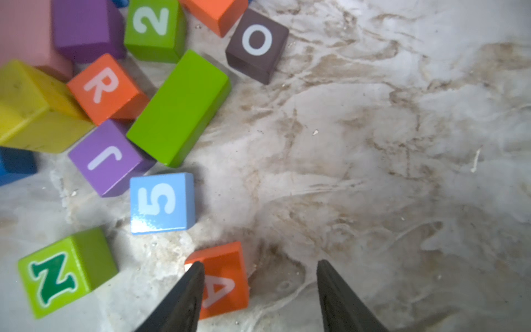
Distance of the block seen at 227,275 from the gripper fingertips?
Approximately 1.9 cm
